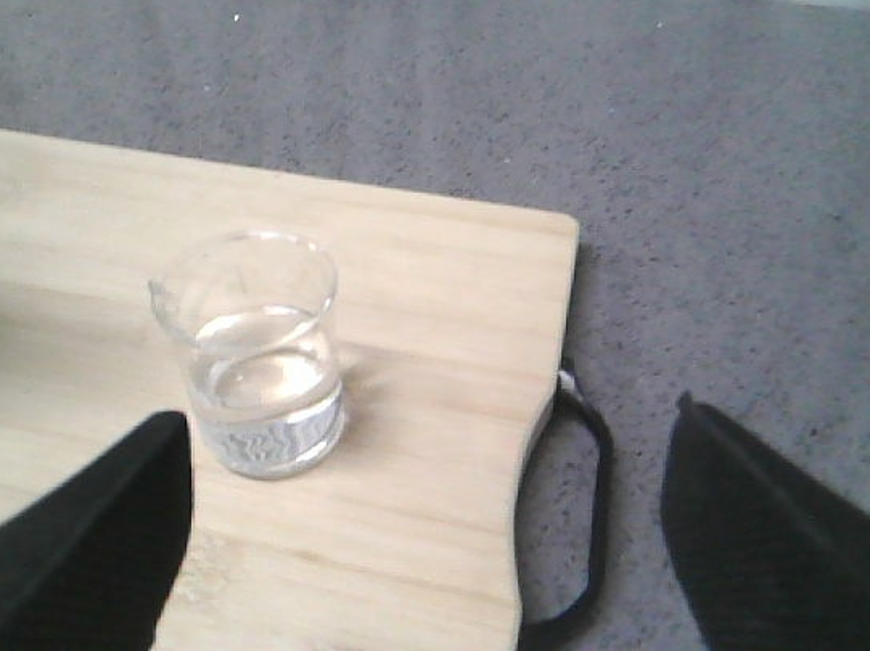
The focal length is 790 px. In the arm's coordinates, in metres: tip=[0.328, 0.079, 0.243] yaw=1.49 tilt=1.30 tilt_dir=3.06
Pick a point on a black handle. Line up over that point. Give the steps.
Black handle: at (570, 618)
Going straight down, the gripper lands: below the picture
Gap right in the picture ≈ 0.030 m
Gap up in the picture ≈ 0.036 m
Picture right, in the arm's axes = (cos(yaw), sin(yaw)) = (cos(1.49), sin(1.49)) = (0.081, 0.997)
Picture up, in the arm's axes = (-sin(yaw), cos(yaw)) = (-0.997, 0.081)
Move = gap right · picture right + gap up · picture up = 0.030 · (0.081, 0.997) + 0.036 · (-0.997, 0.081) = (-0.033, 0.033) m
Target = tip + move = (0.328, 0.079) + (-0.033, 0.033) = (0.295, 0.112) m
Length of the move = √((-0.033)² + 0.033²) = 0.047 m
Lined up already (within 0.02 m)? 0.047 ≥ 0.02, so no
